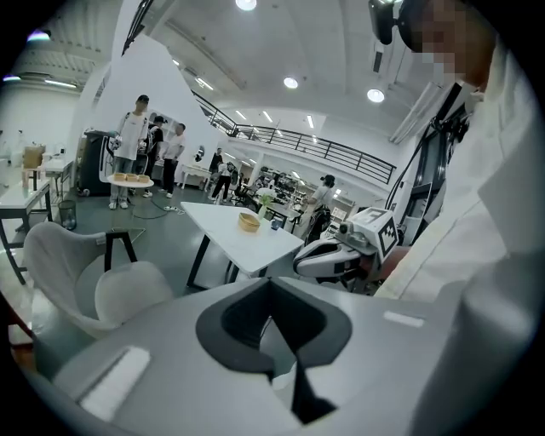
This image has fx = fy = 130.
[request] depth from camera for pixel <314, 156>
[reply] 176.4in
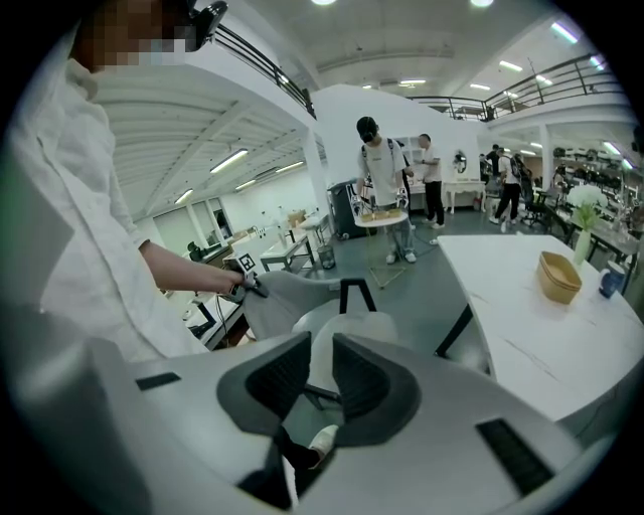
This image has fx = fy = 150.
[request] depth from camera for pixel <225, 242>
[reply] 189.1in
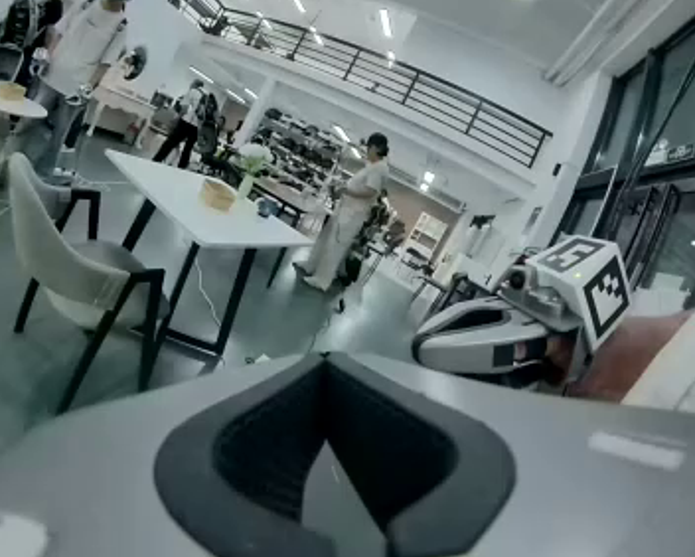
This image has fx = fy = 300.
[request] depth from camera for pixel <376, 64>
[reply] 183.0in
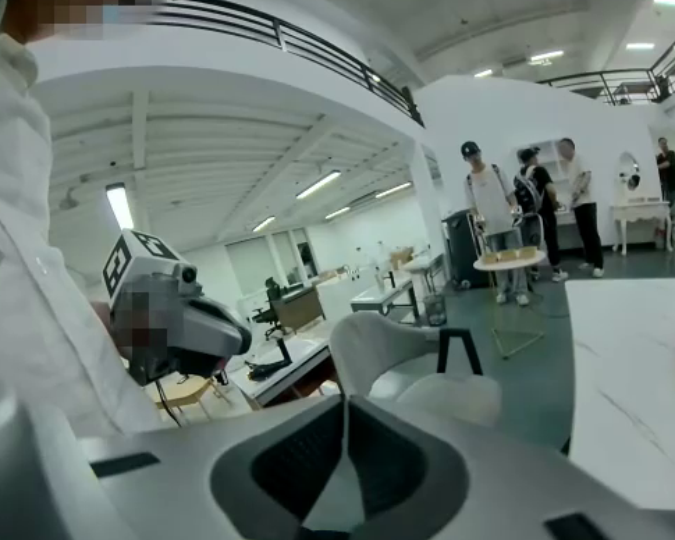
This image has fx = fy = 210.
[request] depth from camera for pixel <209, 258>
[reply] 215.1in
